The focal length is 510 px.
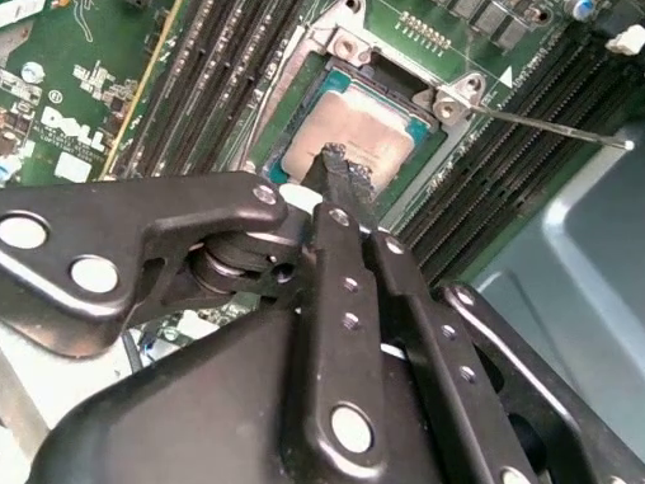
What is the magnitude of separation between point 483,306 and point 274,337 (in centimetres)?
6.1

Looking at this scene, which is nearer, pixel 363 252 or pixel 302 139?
pixel 363 252

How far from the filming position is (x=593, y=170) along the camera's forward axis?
21.5 centimetres

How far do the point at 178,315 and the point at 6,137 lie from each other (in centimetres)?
11.5

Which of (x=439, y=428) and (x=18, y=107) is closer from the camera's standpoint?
(x=439, y=428)

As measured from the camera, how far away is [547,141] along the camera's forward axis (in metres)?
0.206

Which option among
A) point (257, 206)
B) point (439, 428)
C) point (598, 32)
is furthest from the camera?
point (598, 32)

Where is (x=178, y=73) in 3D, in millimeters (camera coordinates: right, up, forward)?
(-54, 64, 185)

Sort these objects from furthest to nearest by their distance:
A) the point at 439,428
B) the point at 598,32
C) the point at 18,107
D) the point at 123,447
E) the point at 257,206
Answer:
the point at 18,107, the point at 598,32, the point at 257,206, the point at 439,428, the point at 123,447

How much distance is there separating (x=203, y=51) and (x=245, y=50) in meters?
0.015

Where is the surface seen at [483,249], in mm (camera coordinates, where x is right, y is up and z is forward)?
(74, -3, 237)

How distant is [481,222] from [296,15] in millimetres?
120

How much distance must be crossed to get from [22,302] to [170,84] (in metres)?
0.144

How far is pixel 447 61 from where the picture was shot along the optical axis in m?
0.189

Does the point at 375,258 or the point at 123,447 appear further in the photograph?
the point at 375,258

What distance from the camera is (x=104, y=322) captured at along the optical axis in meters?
0.064

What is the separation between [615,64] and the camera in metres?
0.186

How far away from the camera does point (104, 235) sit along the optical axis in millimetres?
74

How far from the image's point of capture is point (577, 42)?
0.592 feet

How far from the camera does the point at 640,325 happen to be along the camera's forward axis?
17.0 centimetres

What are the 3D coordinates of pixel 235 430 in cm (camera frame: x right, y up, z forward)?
(-1.1, -2.3, 6.1)

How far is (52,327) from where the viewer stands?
0.063m

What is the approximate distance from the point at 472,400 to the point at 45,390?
61 millimetres
